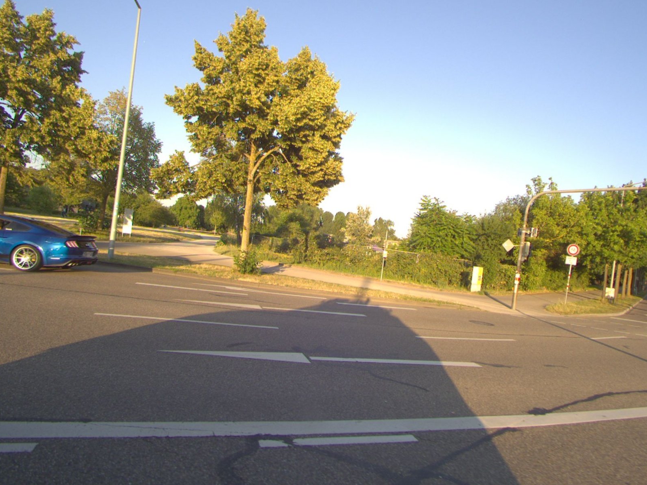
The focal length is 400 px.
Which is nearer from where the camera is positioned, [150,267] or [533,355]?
[533,355]

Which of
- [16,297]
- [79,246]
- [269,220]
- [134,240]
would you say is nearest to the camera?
[16,297]

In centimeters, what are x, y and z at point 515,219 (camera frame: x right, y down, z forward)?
(1394, -158, 2822)

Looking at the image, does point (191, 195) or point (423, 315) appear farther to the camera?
point (191, 195)

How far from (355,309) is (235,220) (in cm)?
3506

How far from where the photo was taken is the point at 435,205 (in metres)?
28.5

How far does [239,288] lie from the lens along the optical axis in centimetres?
1331

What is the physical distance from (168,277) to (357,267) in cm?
1547

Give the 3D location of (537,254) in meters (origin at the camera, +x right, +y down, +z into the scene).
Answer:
(15.41, 0.82, 27.82)

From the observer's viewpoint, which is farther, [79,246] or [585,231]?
[585,231]

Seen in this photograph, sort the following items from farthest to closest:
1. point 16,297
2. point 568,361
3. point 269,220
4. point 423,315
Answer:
1. point 269,220
2. point 423,315
3. point 568,361
4. point 16,297

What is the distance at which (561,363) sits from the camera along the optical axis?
7.55 m

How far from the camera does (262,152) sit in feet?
57.5

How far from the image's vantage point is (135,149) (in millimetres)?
24329

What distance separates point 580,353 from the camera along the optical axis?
29.4 feet

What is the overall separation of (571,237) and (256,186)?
2370 cm

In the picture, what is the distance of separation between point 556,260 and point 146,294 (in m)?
36.6

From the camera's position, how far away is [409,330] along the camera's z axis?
9405 millimetres

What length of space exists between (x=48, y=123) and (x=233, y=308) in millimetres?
12779

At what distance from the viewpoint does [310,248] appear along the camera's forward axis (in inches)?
1184

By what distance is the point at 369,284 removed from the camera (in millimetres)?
20249

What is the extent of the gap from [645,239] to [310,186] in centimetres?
2394

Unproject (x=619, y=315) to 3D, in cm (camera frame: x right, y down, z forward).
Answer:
(1766, 421, 2270)
